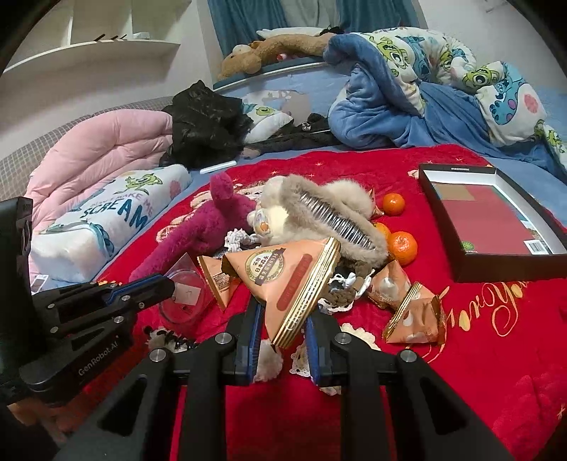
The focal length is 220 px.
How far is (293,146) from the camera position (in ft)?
3.104

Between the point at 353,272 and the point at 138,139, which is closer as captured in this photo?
the point at 353,272

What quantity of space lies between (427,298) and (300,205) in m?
0.137

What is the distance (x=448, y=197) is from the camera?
0.295 meters

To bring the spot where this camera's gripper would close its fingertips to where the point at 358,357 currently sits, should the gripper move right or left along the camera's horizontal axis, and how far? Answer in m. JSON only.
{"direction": "right", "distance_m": 0.026}

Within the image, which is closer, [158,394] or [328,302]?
[158,394]

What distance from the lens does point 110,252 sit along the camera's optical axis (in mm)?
377

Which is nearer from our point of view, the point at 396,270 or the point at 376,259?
the point at 396,270

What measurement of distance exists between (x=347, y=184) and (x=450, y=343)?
176 mm

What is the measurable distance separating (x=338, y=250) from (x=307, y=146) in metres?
0.930

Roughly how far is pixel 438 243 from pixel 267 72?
1.336 m

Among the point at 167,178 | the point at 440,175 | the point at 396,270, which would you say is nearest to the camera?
the point at 396,270

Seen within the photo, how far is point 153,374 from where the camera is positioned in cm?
5.4

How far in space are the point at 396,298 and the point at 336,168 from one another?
0.463 m

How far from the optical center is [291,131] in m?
1.072

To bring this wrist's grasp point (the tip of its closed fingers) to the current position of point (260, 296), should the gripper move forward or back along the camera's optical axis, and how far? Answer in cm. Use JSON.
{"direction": "back", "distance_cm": 3.2}

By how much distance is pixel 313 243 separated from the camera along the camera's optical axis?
10.6 cm

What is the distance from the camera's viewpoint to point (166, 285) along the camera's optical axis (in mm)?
158

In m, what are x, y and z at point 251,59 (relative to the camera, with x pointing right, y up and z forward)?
(-0.184, 1.071, 0.950)

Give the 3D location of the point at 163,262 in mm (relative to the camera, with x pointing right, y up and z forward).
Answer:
(-143, -26, 234)

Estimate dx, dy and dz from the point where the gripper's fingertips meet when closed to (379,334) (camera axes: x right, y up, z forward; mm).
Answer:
(79, -42, 28)

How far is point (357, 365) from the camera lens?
62mm

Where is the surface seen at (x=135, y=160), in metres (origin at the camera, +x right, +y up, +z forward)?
(-0.708, 0.385, 0.824)

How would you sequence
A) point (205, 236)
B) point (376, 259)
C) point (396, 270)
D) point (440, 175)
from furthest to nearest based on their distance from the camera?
1. point (440, 175)
2. point (205, 236)
3. point (376, 259)
4. point (396, 270)

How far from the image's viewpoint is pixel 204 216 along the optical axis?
0.867 feet

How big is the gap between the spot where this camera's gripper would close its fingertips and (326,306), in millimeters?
53

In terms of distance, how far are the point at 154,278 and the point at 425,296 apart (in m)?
0.220
